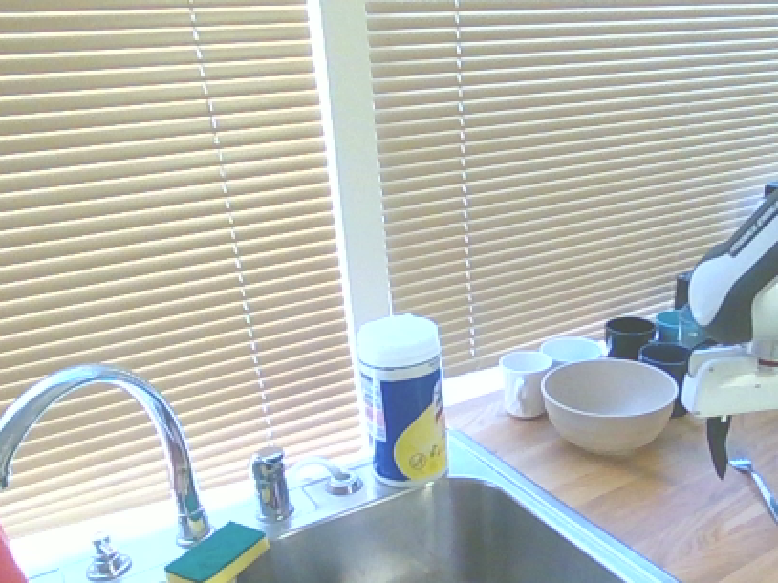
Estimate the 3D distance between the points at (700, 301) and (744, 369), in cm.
17.1
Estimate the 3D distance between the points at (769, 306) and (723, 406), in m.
0.199
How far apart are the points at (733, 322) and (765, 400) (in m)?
0.215
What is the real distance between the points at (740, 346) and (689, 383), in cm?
6.9
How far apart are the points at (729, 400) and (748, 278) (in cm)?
24.7
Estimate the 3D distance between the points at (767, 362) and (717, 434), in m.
0.106
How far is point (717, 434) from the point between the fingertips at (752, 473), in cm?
9.0
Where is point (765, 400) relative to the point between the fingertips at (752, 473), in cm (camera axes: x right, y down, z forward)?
-1.1, -9.4, -6.4
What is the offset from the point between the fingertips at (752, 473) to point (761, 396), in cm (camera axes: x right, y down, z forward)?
-1.6, -9.8, -6.7
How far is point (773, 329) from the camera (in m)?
0.724
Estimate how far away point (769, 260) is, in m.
0.637
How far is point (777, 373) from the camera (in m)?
0.873
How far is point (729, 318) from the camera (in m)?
0.711
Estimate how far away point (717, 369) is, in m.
0.857
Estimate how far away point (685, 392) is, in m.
0.883
